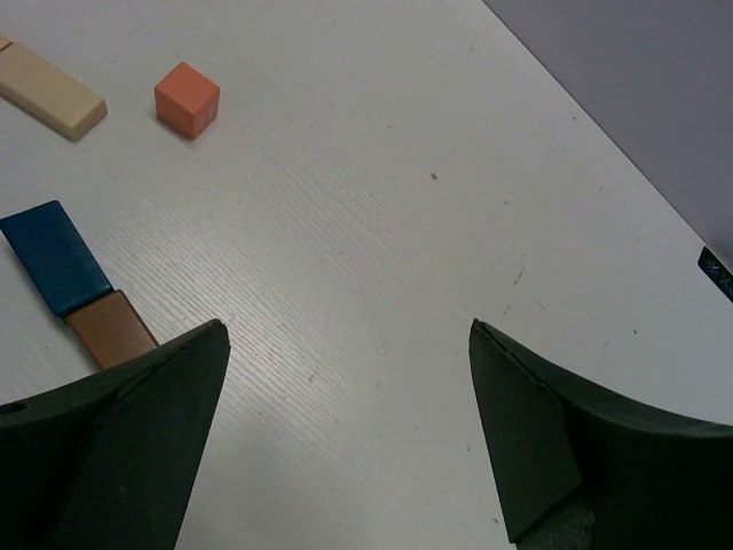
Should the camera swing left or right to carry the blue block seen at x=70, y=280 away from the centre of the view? right
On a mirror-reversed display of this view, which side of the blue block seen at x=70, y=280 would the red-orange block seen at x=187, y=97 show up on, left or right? left
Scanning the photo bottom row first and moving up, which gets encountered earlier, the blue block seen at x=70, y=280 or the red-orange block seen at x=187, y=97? the blue block
